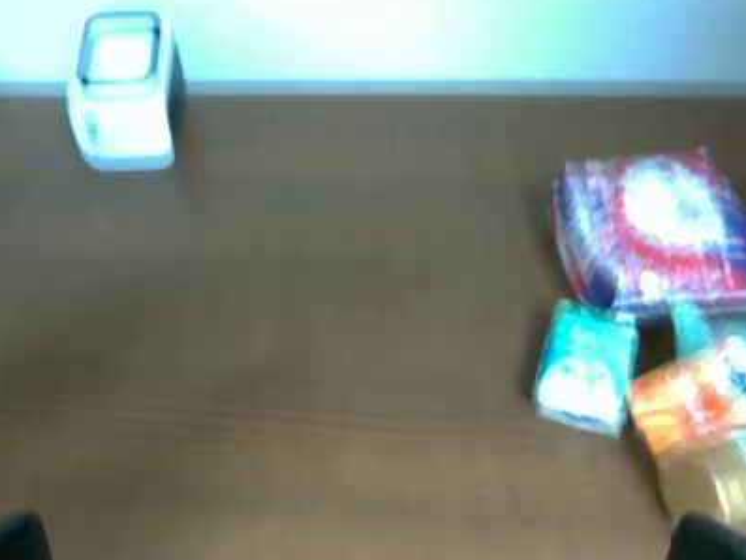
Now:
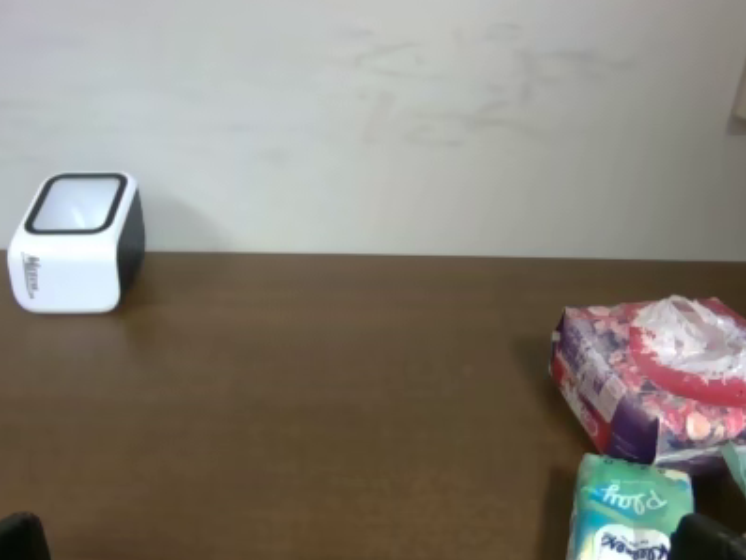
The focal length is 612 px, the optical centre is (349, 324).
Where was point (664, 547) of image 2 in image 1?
[604, 374]
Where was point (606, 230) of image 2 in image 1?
[624, 58]
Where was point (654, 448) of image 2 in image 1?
[613, 295]
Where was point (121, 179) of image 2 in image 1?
[155, 19]
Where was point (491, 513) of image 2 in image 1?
[485, 342]
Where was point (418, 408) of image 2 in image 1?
[434, 253]
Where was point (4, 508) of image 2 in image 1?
[127, 342]
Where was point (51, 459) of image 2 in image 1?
[151, 302]
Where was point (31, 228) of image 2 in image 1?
[81, 77]
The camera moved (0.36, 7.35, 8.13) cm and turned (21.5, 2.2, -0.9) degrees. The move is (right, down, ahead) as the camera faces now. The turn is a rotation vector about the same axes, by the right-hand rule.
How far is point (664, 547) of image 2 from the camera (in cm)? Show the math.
In image 1: (604, 374)
Lens distortion: small
Corrected for the turn = (604, 374) rotated by (-21.5, -2.2, 0.9) degrees = (600, 626)
Parallax in y = 626 − 547 = 79 px
Pixels from centre = 626 − 324 = 302 px
Depth = (focal length × move down − pixels from centre × move ahead) ÷ parallax = (612 × 7.35 − 302 × 8.13) ÷ 79 = (4498.2 − 2455.26) ÷ 79 = 2042.94 ÷ 79 = 25.9 cm
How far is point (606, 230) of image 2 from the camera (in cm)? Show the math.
In image 1: (624, 58)
Lens distortion: small
Corrected for the turn = (624, 58) rotated by (-21.5, -2.2, 0.9) degrees = (577, 308)
Parallax in y = 308 − 230 = 78 px
Pixels from centre = 308 − 324 = -16 px
Depth = (focal length × move down − pixels from centre × move ahead) ÷ parallax = (612 × 7.35 − (-16) × 8.13) ÷ 78 = (4498.2 − (-130.08)) ÷ 78 = 4628.28 ÷ 78 = 59.3 cm
